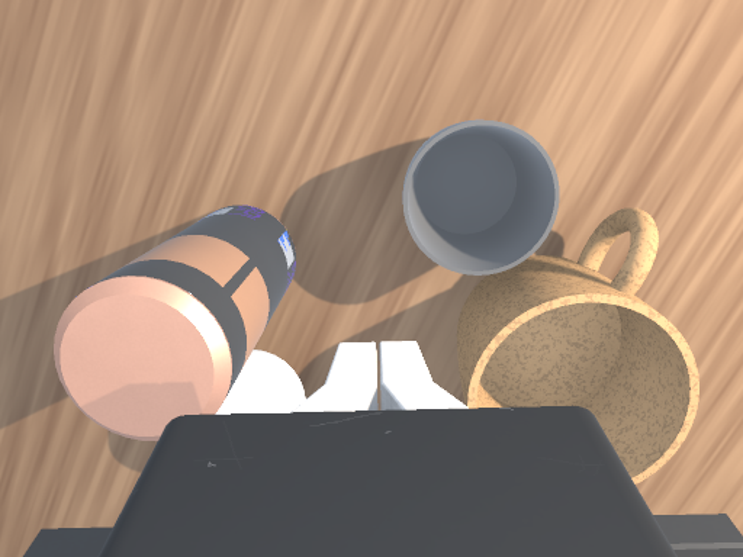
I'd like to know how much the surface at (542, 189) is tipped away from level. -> roughly 87 degrees
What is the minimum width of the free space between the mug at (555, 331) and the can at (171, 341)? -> roughly 3.3 inches
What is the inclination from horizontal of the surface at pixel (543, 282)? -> roughly 88 degrees
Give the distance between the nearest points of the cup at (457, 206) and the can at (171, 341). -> roughly 2.3 inches
